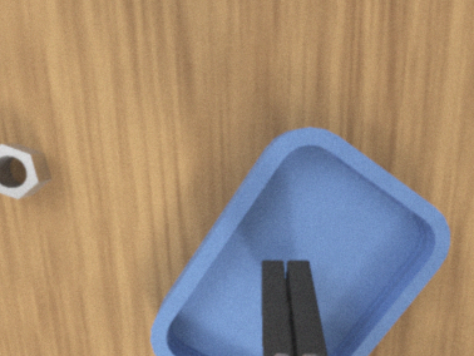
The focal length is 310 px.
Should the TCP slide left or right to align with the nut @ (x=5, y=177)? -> Left
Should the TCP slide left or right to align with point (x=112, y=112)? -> Left
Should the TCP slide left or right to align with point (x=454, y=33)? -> Right
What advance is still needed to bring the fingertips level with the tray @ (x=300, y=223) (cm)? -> 1.5 cm
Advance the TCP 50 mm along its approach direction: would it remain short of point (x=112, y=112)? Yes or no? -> No
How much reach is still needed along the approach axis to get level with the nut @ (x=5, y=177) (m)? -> 0.014 m
